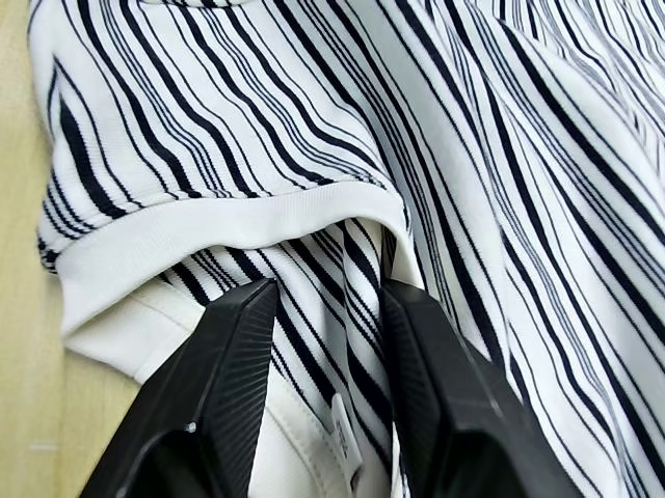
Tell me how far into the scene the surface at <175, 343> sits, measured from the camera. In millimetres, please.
93mm
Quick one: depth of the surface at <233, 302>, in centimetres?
7.6cm
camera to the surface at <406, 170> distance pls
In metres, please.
0.109m
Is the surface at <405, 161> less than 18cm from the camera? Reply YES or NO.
YES
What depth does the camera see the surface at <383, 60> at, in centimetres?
11.6cm
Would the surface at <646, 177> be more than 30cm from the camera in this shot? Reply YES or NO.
NO
